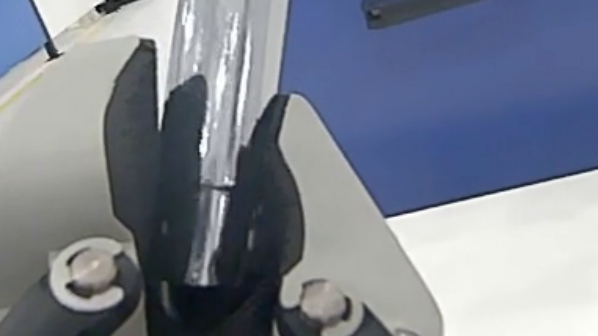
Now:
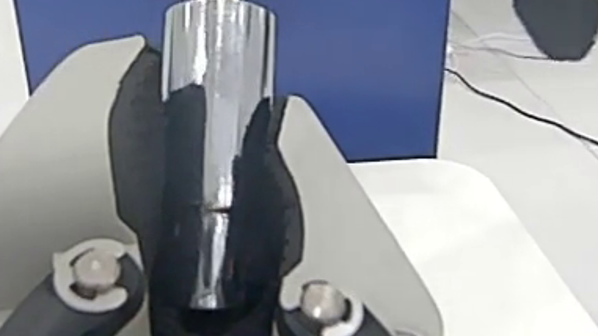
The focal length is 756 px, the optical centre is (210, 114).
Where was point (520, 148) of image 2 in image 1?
out of view
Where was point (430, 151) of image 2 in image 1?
out of view
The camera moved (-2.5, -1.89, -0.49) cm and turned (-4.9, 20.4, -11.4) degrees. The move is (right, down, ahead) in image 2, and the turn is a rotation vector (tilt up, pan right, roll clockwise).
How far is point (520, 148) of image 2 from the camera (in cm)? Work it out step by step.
In image 1: out of view, so can't triangulate
Depth ≈ 191.3 cm
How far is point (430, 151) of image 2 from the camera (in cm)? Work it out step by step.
In image 1: out of view, so can't triangulate
Depth ≈ 74.2 cm
